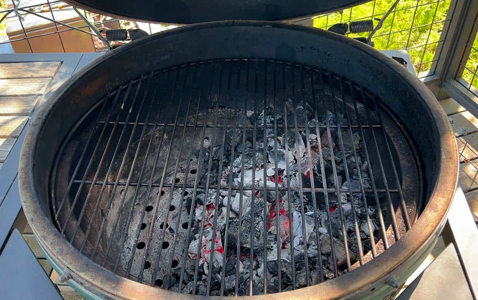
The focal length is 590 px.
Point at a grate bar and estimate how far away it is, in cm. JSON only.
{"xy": [245, 189], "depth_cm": 97.5}
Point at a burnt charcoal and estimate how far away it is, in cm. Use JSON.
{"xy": [337, 251], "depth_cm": 98.5}
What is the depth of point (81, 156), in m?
1.009
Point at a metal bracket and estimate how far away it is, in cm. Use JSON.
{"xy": [93, 28], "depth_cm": 108.6}
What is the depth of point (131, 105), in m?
1.109
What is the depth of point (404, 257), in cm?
77.5
